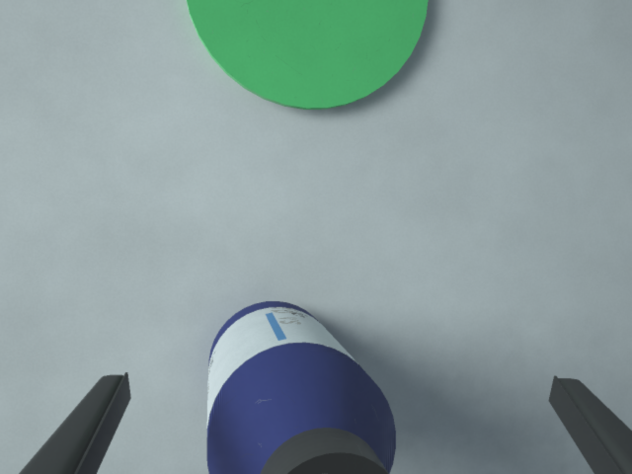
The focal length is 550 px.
remaining fingertip advance to pixel (279, 11)?
(A) 126 millimetres
(B) 597 millimetres
(C) 275 millimetres
(D) 58 millimetres
A
Is the bottle rightward of where the gripper currently is?
(A) Yes
(B) No
B
Is the gripper more to the left than pixel (540, 61) is?
(A) Yes
(B) No
A
To get my fingers lined up with pixel (548, 457), which way and how far do I move sideways?
(A) right 103 millimetres
(B) left 103 millimetres
A
How much does the wrist need to advance for the fingertips to be even with pixel (548, 457)?
(A) 87 millimetres
(B) 28 millimetres
(C) 154 millimetres
(D) 50 millimetres
A
Wrist camera view: which way, up or down, to aim the gripper at pixel (548, 457)?
(A) down
(B) up
A
